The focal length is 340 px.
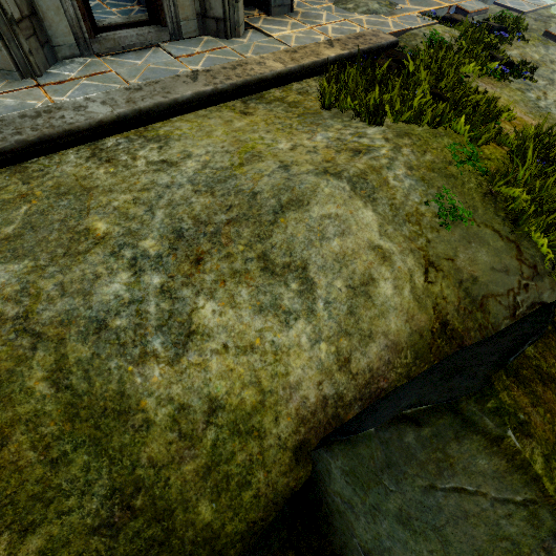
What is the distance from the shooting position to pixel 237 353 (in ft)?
10.5

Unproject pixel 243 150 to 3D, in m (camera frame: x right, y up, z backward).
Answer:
(-0.42, 1.62, -4.39)

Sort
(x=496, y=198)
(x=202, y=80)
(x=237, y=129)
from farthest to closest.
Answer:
1. (x=202, y=80)
2. (x=237, y=129)
3. (x=496, y=198)

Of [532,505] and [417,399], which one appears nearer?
[532,505]

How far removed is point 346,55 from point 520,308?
567 cm

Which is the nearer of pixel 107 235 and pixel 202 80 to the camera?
pixel 107 235

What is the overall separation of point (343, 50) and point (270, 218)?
16.2ft

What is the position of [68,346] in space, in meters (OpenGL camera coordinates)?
(-1.81, -0.61, -3.05)

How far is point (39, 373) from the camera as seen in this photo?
9.61 feet

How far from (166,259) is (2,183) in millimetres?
2366

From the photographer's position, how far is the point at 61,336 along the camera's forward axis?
3.10 meters

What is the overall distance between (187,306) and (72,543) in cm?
206

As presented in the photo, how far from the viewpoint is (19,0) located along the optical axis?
5.09 m

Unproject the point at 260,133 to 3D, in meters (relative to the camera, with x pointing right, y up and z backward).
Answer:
(-0.22, 1.98, -4.72)

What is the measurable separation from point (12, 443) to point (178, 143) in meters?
3.74

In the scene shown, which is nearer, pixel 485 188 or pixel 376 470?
pixel 376 470

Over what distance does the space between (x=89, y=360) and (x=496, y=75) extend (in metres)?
9.19

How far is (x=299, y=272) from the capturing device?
134 inches

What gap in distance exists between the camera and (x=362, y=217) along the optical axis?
3514 millimetres

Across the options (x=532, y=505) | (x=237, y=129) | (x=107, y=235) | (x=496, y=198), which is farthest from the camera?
(x=237, y=129)

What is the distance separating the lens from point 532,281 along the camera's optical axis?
3.48 meters

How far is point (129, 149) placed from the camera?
461cm

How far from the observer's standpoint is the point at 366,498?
271cm
